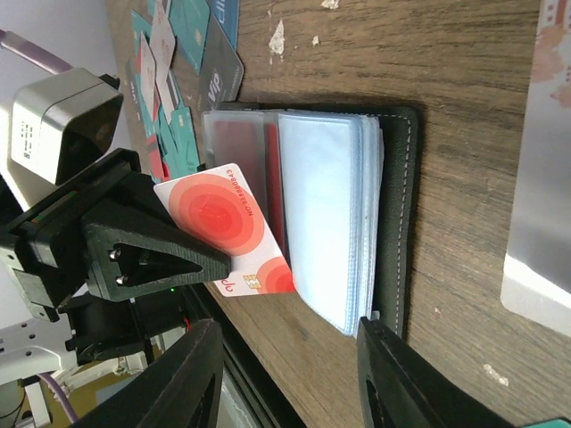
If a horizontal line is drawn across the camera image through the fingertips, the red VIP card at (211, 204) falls above it.
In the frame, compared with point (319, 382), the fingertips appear higher.
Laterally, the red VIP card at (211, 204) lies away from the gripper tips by 0.041m left.
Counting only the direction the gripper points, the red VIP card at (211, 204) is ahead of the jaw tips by 0.095m.
